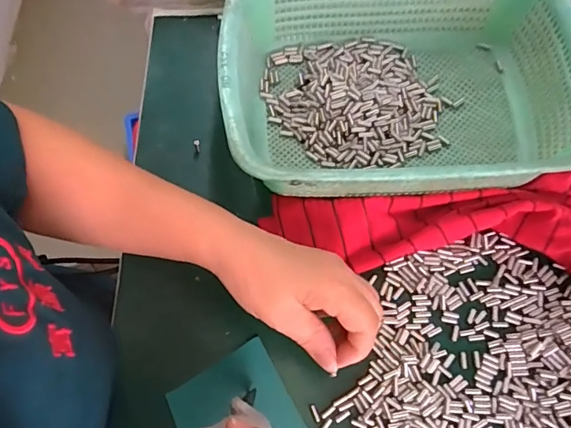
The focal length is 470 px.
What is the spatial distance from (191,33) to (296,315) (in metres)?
0.340

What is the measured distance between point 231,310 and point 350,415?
130mm

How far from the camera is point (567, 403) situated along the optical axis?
36.7 centimetres

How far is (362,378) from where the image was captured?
37.2 centimetres

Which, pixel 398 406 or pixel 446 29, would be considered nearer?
pixel 398 406

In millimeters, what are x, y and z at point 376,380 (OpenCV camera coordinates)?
(73, 136, 370)

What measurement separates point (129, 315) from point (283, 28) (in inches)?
12.29

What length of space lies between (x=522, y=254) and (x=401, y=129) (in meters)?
0.156

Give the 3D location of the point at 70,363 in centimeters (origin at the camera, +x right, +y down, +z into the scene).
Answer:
(-11.6, 8.1, 23.7)

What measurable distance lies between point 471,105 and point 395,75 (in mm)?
78

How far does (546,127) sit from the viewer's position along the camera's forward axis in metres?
0.437

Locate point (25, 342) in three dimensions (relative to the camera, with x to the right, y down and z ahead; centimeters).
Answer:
(-12.2, 6.1, 20.8)

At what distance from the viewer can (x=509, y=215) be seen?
40.9 centimetres

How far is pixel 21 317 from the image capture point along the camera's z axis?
21.2 cm

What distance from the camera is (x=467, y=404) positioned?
0.367 m

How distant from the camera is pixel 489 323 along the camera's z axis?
39.6 centimetres

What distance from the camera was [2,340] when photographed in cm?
19.8

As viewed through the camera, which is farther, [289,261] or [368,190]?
[368,190]

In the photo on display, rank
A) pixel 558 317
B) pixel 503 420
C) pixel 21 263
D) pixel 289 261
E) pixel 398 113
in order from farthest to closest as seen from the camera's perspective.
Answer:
pixel 398 113
pixel 558 317
pixel 503 420
pixel 289 261
pixel 21 263

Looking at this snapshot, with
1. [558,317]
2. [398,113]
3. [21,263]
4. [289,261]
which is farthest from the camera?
[398,113]

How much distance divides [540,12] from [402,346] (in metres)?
0.320

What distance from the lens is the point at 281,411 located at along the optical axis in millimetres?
358
